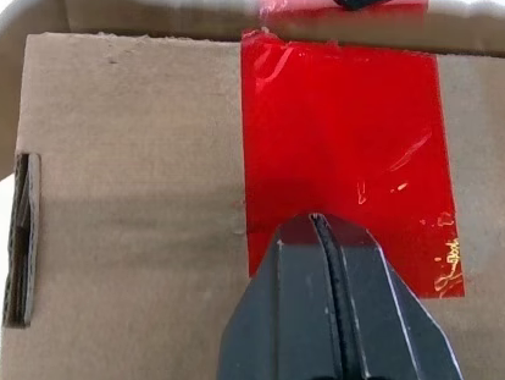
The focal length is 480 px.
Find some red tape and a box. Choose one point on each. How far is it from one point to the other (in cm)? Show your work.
Red tape: pixel (347, 157), depth ≈ 11.4 cm
Box: pixel (139, 205), depth ≈ 10.2 cm
Difference in the image plane ≈ 4.7 cm
Depth difference = 11.4 - 10.2 = 1.2 cm
Distance = √(difference in the image plane² + depth difference²) = √(4.7² + 1.2²) = 4.9 cm
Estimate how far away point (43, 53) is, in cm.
11.1
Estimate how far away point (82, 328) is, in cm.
9.4
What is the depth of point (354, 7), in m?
0.121
